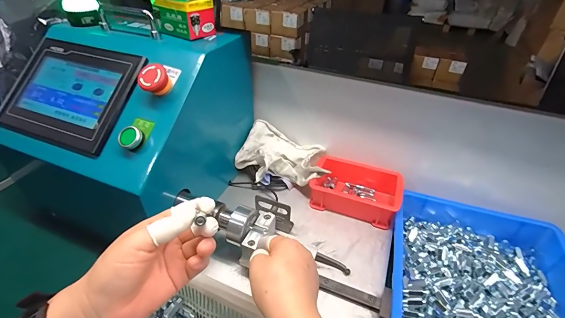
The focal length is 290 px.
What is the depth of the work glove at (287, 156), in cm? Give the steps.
Edge pixels: (247, 136), (330, 172)
Real span ≈ 17.1 cm
Apparent span = √((330 − 247)² + (172 − 136)²) = 90 px
Distance = focal length × real span ÷ apparent span = 290 × 17.1 ÷ 90 = 55.1 cm
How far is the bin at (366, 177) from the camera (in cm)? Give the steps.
Edge pixels: (309, 181), (401, 205)
Real span ≈ 17.0 cm
Apparent span = √((401 − 309)² + (205 − 181)²) = 95 px
Distance = focal length × real span ÷ apparent span = 290 × 17.0 ÷ 95 = 51.9 cm
